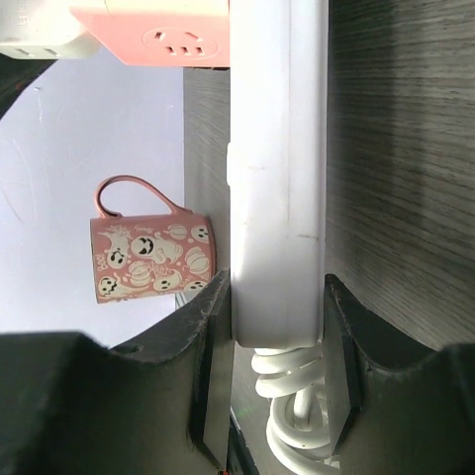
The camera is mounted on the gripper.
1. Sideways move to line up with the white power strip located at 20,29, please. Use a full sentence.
The sideways correction needed to align the end effector with the white power strip located at 20,29 is 0.108 meters to the left.
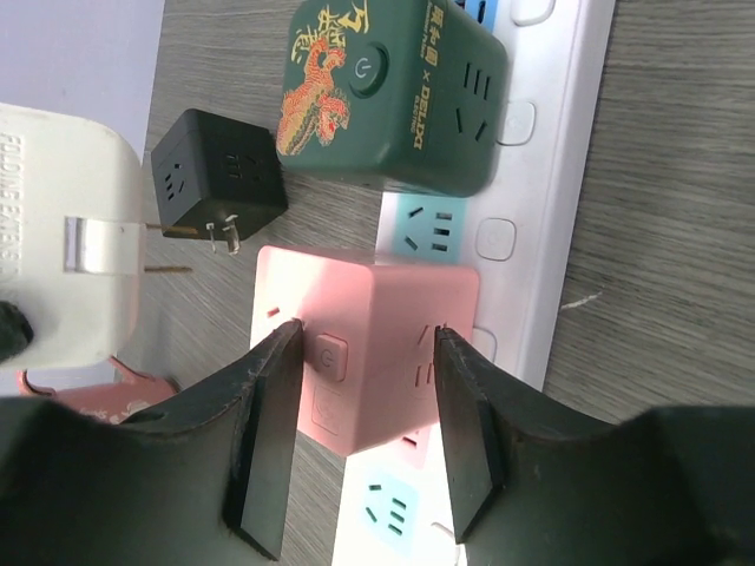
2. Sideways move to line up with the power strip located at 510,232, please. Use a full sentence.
The sideways correction needed to align the end effector with the power strip located at 510,232 is 0.050 meters to the right.
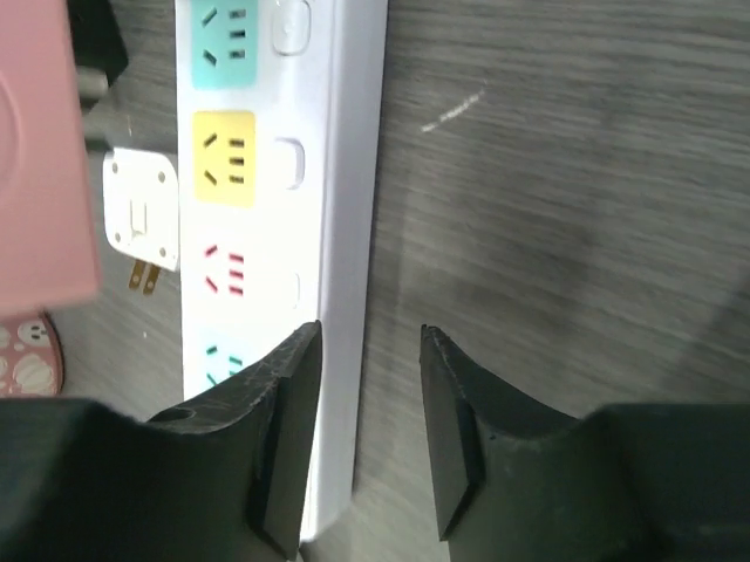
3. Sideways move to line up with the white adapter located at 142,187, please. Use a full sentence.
The sideways correction needed to align the end effector with the white adapter located at 142,187 is 0.111 meters to the left.
